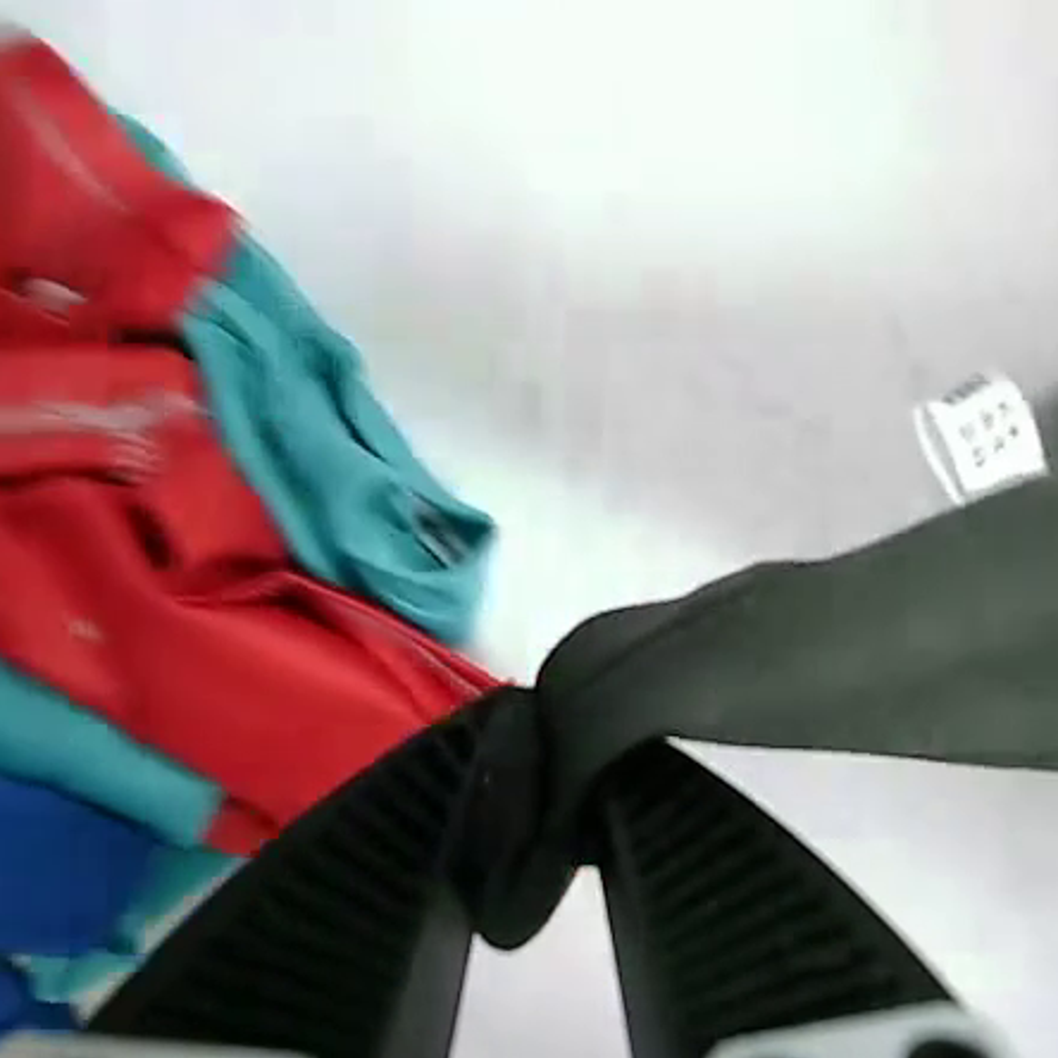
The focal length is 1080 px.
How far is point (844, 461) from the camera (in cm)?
25.1
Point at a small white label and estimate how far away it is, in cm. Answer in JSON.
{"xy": [980, 442], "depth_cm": 24.8}
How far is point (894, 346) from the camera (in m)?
0.246
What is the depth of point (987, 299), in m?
0.243
